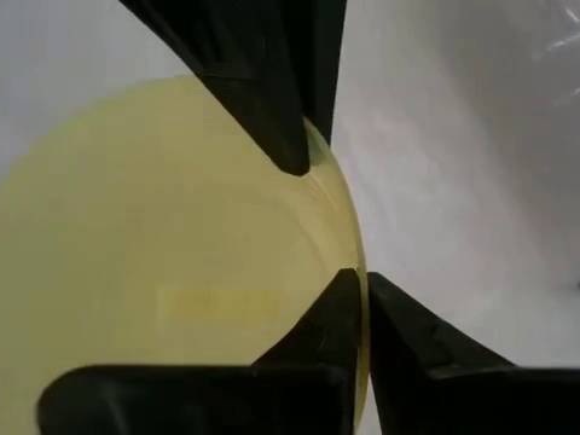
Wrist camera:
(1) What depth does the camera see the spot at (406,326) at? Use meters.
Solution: 0.070 m
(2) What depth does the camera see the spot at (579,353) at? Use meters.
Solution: 0.314 m
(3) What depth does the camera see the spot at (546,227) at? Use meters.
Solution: 0.329 m
